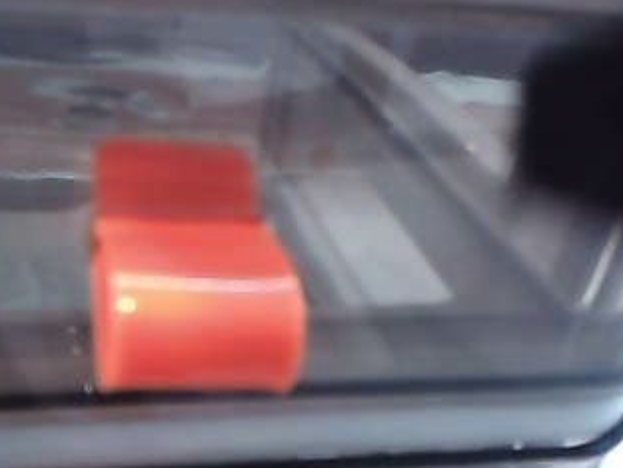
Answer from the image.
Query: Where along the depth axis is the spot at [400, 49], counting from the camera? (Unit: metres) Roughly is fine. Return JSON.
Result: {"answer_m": 0.10}
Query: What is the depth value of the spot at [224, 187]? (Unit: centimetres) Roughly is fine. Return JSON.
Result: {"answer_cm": 9}
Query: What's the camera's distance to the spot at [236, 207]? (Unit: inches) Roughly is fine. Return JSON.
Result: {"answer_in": 4}
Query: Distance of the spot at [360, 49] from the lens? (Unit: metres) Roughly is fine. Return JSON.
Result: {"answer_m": 0.09}
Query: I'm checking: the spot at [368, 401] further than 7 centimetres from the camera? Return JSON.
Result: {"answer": true}
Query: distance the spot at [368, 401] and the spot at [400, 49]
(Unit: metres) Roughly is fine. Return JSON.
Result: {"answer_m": 0.04}
